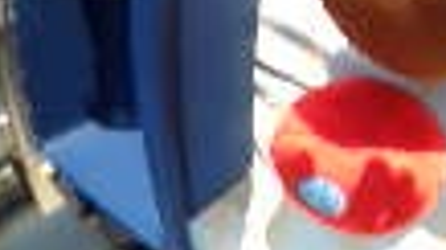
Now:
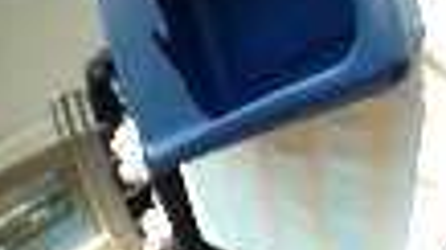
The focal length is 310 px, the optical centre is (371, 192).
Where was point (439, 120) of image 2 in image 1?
[261, 192]
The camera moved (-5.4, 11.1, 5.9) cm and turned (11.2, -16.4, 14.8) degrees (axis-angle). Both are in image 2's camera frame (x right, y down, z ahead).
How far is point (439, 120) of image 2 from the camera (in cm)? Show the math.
Same point in image 1: (261, 192)
Lens distortion: small
With the camera's turn undone = (261, 192) rotated by (-11.2, 16.4, -14.8) degrees = (363, 268)
Parallax in y = 268 - 120 = 148 px
Pixels from centre = 268 - 192 = 76 px
Depth = (focal length * move down - pixels from centre * move ahead) / parallax = (310 * 11.1 - 76 * 5.9) / 148 = (3441 - 448.4) / 148 = 2992.6 / 148 = 20.2 cm
